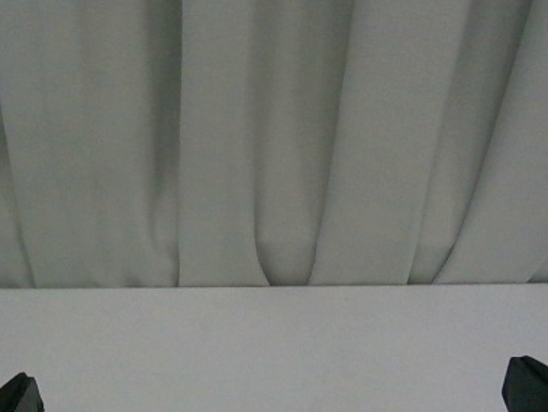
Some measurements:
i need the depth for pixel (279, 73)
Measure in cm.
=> 46.0
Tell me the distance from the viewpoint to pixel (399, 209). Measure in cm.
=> 51.9
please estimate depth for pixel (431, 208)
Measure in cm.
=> 53.7
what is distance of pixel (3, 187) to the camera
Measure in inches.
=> 18.8
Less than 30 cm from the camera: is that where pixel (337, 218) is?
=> no
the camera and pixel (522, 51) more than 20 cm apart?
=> yes
